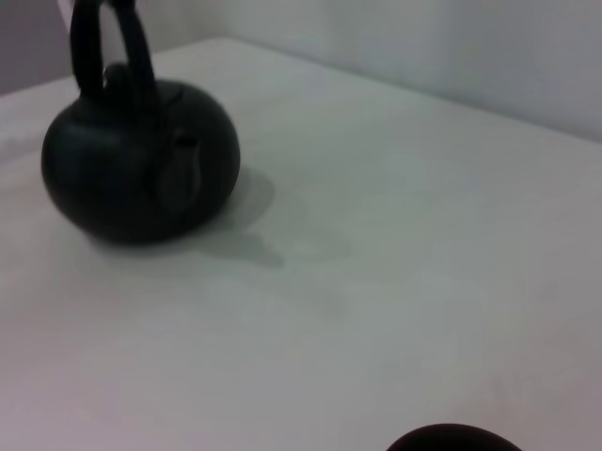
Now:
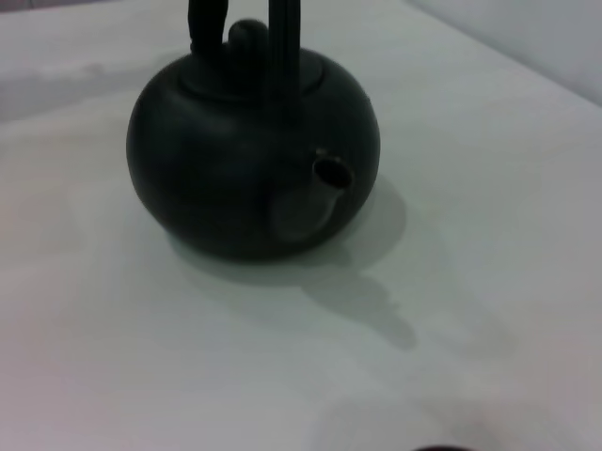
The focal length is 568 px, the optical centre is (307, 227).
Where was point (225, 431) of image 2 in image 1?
[152, 343]
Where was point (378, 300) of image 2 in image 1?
[256, 245]
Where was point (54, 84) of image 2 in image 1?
out of view
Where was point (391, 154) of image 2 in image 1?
[261, 154]
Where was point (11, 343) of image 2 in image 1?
out of view
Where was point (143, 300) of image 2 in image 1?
[77, 284]
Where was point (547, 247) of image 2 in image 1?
[375, 187]
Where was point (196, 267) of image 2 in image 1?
[115, 256]
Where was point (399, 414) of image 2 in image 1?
[274, 304]
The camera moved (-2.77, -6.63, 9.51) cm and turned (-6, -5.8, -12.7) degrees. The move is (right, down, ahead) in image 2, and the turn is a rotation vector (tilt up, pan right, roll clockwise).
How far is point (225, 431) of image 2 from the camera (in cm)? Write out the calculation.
Same point in image 1: (152, 343)
Lens distortion: small
With the camera's turn undone = (152, 343) rotated by (6, 5.8, 12.7) degrees = (199, 251)
Shift in y = 251 - 431 = -180 px
Pixels from centre = 251 - 227 = 24 px
Depth = (focal length * move down - pixels from centre * move ahead) / shift = (568 * (-6.63) - 24 * 9.51) / (-180) = (-3765.84 - 228.24) / (-180) = -3994.08 / (-180) = 22.2 cm
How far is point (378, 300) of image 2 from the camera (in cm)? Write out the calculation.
Same point in image 1: (256, 245)
Lens distortion: small
With the camera's turn undone = (256, 245) rotated by (6, 5.8, 12.7) degrees = (317, 181)
Shift in y = 181 - 300 = -119 px
Pixels from centre = 181 - 227 = -46 px
Depth = (focal length * move down - pixels from centre * move ahead) / shift = (568 * (-6.63) - (-46) * 9.51) / (-119) = (-3765.84 - (-437.46)) / (-119) = -3328.38 / (-119) = 28.0 cm
